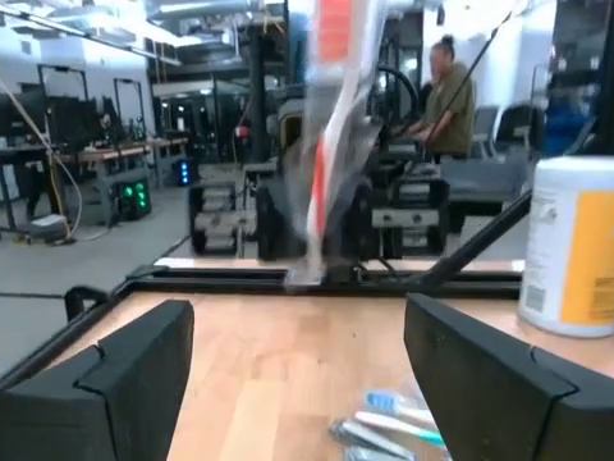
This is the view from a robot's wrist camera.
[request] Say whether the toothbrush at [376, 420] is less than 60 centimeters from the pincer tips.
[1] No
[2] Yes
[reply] 2
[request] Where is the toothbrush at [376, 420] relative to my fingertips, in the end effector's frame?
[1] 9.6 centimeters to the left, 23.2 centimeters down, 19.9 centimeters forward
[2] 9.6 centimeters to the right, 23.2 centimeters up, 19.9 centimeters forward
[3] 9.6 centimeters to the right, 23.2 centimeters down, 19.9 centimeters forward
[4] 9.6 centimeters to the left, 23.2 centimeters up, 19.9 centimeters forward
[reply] 3
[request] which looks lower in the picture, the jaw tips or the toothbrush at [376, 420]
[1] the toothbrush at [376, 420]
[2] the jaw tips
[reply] 1
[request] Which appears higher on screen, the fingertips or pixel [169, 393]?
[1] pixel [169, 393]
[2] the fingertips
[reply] 2
